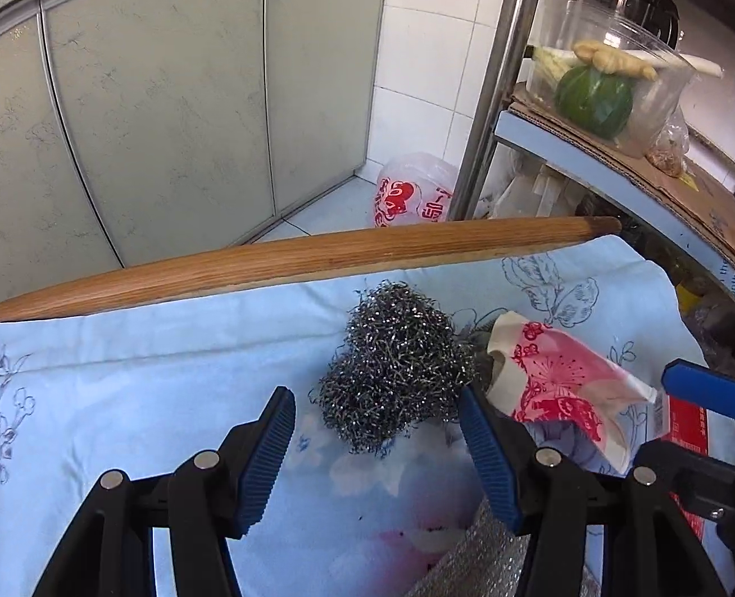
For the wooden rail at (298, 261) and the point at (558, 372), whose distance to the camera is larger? wooden rail at (298, 261)
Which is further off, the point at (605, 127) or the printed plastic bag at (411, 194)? printed plastic bag at (411, 194)
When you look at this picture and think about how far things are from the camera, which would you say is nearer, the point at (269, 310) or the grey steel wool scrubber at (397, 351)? grey steel wool scrubber at (397, 351)
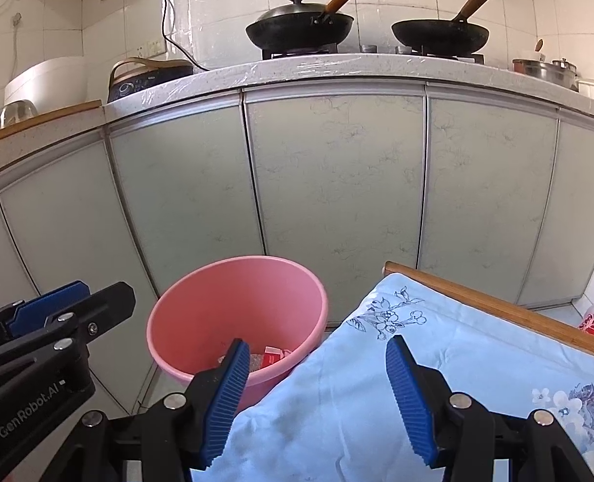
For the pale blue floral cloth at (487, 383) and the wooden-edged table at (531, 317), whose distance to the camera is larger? wooden-edged table
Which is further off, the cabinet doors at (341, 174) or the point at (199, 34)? point at (199, 34)
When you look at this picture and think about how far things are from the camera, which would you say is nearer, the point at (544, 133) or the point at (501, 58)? point at (544, 133)
